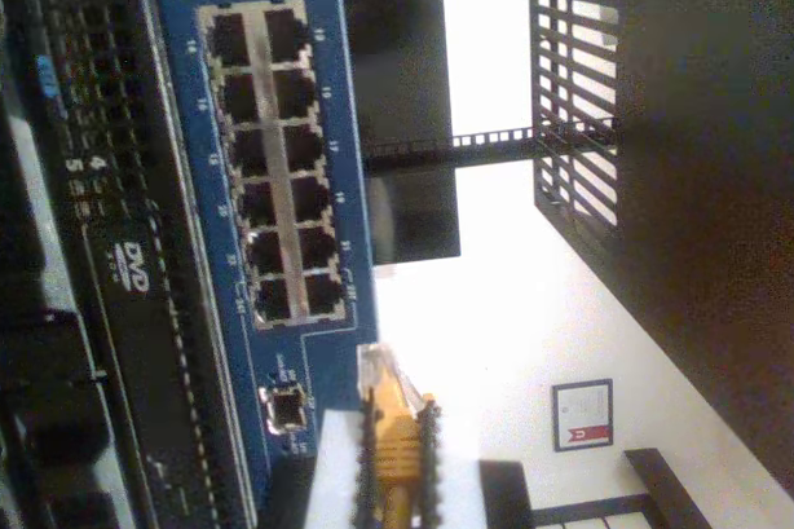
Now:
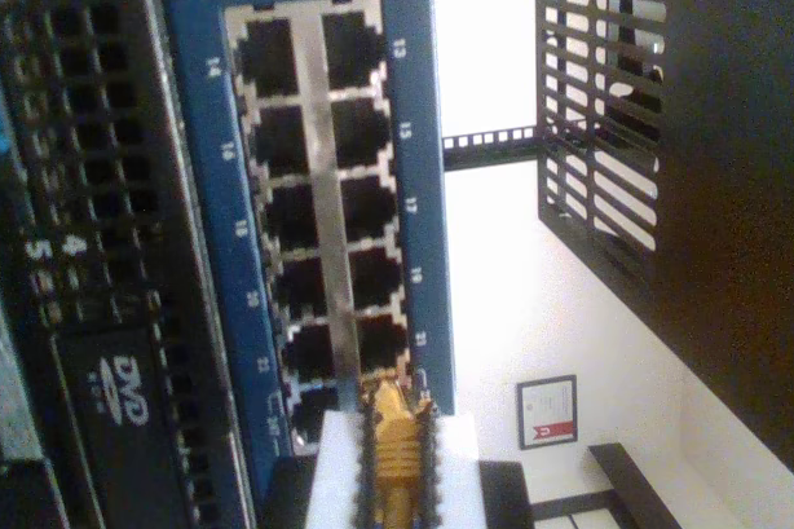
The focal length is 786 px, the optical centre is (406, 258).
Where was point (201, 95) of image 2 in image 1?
[183, 65]
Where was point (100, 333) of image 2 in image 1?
[115, 225]
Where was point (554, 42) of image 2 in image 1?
[547, 45]
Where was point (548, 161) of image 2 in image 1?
[544, 154]
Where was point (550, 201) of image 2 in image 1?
[544, 190]
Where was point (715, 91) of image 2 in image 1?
[654, 81]
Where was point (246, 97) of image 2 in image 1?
[214, 67]
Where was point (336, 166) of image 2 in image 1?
[278, 116]
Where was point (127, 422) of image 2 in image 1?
[134, 289]
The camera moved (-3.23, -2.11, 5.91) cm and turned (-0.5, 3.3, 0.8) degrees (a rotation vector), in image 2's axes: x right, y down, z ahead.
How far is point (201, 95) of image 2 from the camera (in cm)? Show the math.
Same point in image 1: (183, 65)
Lens distortion: small
Corrected for the turn = (183, 65) rotated by (0.5, -3.3, -0.8) degrees = (130, 58)
Disparity in x = 130 - 201 = -71 px
Pixels from centre = 130 - 406 = -276 px
Depth = (focal length · move right - pixels from centre · move ahead) / disparity = (786 · (-3.23) - (-276) · 5.91) / (-71) = (-2538.78 - (-1631.16)) / (-71) = -907.62 / (-71) = 12.8 cm
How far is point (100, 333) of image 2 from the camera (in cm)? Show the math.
Same point in image 1: (115, 225)
Lens distortion: small
Corrected for the turn = (115, 225) rotated by (0.5, -3.3, -0.8) degrees = (62, 222)
Disparity in y = 222 - 333 = -111 px
Pixels from centre = 222 - 258 = -36 px
Depth = (focal length · move down - pixels from centre · move ahead) / disparity = (786 · (-2.11) - (-36) · 5.91) / (-111) = (-1658.46 - (-212.76)) / (-111) = -1445.7 / (-111) = 13.0 cm
